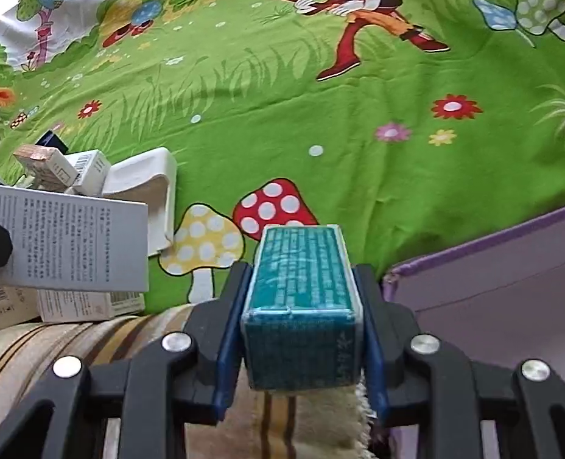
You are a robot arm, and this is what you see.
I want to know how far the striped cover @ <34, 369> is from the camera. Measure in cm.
16.0

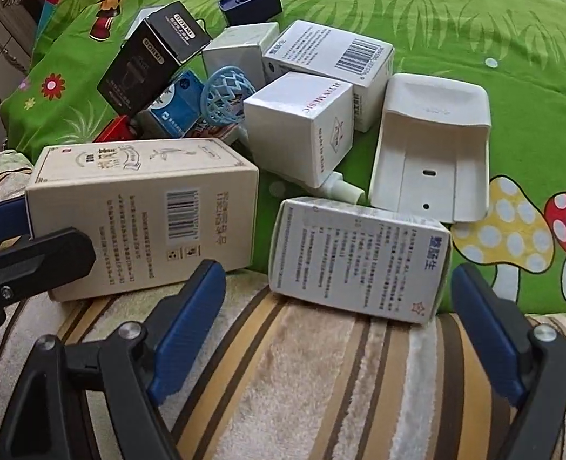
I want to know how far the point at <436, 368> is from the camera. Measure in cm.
10.3

